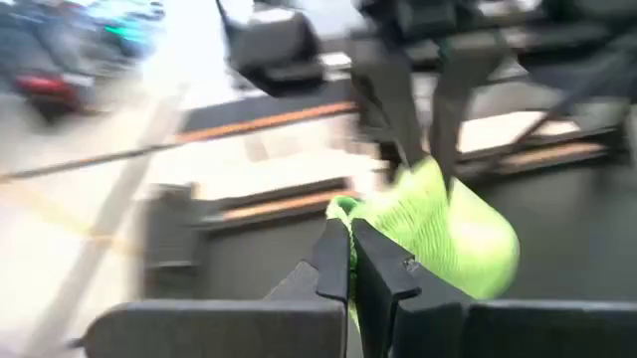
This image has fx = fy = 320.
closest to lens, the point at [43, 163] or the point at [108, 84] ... The point at [43, 163]
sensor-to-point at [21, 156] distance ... 9 ft
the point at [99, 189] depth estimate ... 7 ft
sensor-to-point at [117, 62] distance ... 11 ft
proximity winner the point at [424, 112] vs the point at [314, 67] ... The point at [424, 112]
